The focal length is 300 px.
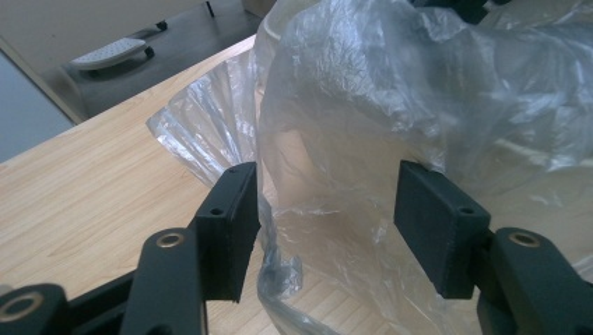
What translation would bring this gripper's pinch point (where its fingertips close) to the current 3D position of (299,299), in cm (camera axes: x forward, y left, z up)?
(8.7, 0.8, -8.0)

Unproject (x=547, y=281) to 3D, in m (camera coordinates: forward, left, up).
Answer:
(0.050, -0.042, -0.019)

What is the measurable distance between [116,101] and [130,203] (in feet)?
4.942

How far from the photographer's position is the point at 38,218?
287mm

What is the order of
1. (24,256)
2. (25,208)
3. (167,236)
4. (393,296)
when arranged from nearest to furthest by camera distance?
(167,236)
(393,296)
(24,256)
(25,208)

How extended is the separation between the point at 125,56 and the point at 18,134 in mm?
695

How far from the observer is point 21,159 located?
352 mm

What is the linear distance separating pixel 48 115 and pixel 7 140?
17.0 cm

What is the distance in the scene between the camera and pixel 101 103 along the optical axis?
60.53 inches

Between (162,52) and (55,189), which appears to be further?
(162,52)

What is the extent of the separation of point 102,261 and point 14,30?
4.198 feet

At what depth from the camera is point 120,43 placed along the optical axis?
65.84 inches

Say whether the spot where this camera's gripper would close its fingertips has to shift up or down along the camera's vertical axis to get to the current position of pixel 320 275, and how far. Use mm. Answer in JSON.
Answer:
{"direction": "down", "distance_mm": 67}

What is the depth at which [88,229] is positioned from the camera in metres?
0.269

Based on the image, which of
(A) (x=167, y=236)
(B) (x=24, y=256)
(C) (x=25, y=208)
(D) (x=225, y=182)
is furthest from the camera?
(C) (x=25, y=208)

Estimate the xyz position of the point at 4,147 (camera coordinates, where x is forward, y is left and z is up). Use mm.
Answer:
(1192, 1156, 80)

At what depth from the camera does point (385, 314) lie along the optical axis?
0.184 meters

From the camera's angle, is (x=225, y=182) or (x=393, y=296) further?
(x=393, y=296)

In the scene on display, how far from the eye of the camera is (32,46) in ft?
3.618

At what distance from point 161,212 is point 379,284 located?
0.629 feet

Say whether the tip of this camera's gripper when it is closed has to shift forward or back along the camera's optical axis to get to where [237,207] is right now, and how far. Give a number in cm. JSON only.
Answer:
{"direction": "back", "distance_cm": 3.8}

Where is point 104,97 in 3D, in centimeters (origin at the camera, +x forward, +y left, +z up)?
(157.2, 100.9, 36.8)

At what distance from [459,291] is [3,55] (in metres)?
1.493

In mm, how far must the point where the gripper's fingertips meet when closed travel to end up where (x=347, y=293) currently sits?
115

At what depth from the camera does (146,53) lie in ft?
5.827

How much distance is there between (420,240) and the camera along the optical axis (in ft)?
0.280

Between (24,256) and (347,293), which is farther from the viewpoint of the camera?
(24,256)
